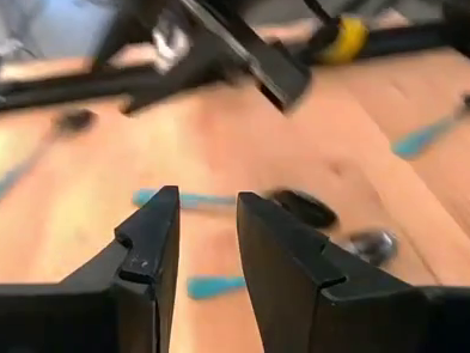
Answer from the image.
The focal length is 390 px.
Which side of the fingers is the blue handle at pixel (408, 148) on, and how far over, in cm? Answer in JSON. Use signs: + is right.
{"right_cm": 23.0}

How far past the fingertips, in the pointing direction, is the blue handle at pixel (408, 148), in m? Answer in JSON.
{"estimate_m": 0.286}

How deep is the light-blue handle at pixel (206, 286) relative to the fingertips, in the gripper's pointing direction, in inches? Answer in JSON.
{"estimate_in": 6.2}

